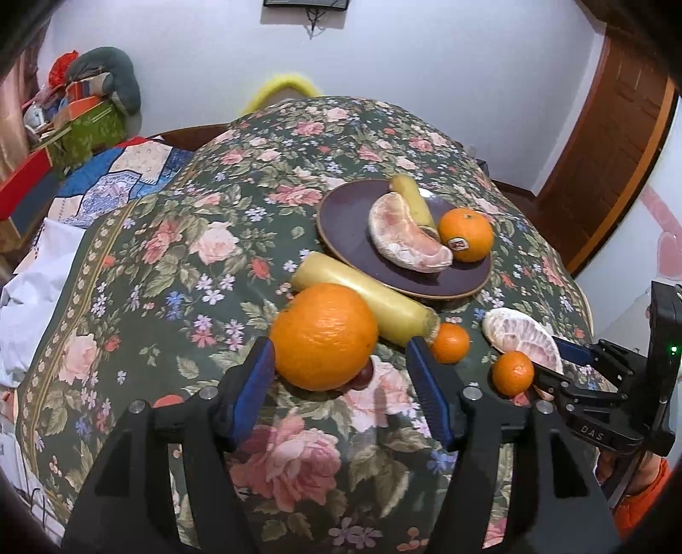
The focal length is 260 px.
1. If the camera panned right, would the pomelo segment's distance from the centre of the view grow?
no
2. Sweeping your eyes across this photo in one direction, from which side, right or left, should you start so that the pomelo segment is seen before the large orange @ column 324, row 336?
right
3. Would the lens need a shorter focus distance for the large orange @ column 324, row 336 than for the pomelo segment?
yes
